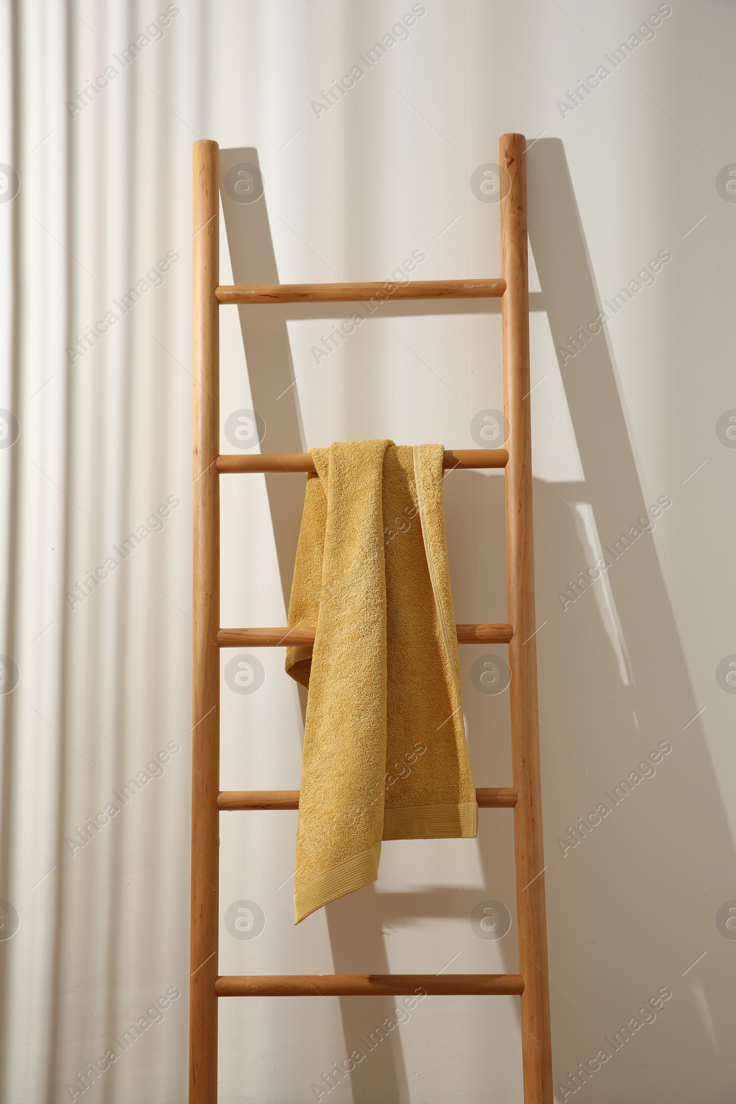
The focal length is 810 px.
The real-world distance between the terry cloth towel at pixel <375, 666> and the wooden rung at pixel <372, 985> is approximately 423mm.
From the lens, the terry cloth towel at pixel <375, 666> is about 1025mm away.
